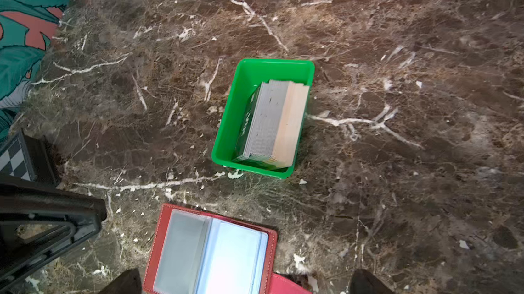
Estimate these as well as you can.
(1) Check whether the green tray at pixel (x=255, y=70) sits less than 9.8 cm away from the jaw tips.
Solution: no
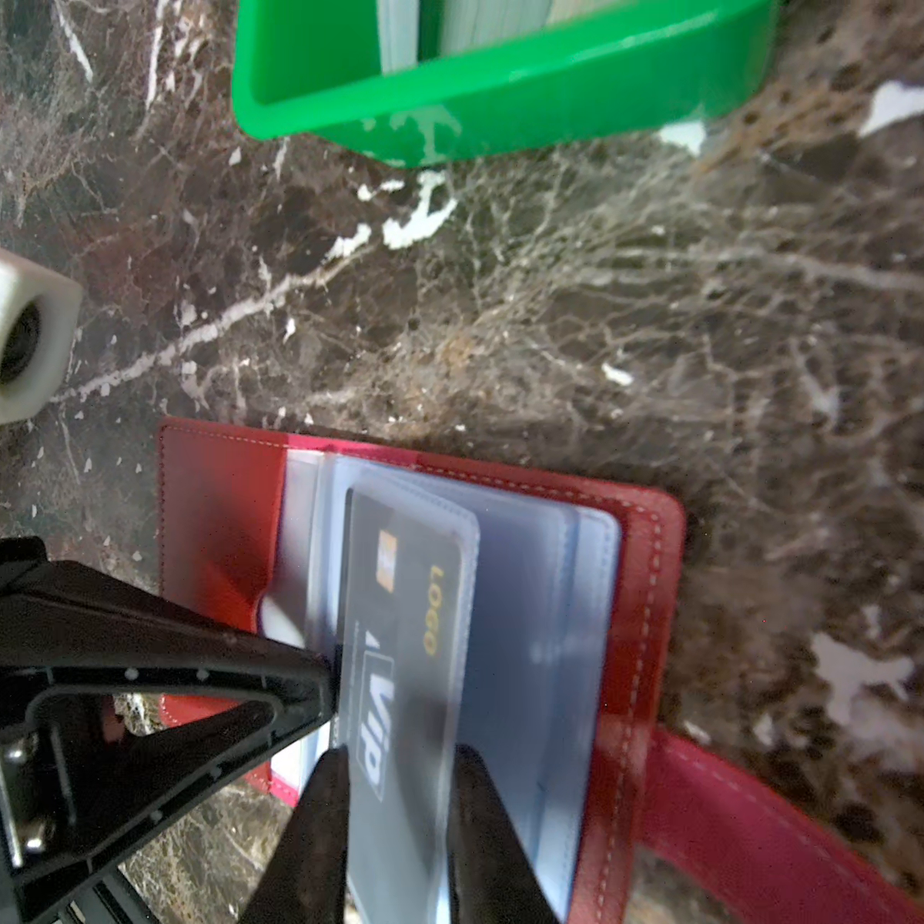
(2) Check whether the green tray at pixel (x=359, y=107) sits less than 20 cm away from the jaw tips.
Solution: yes
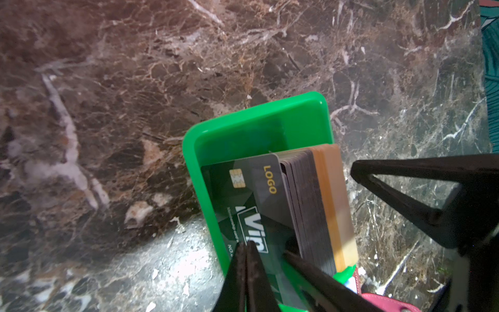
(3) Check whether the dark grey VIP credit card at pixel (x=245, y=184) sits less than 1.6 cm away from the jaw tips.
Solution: no
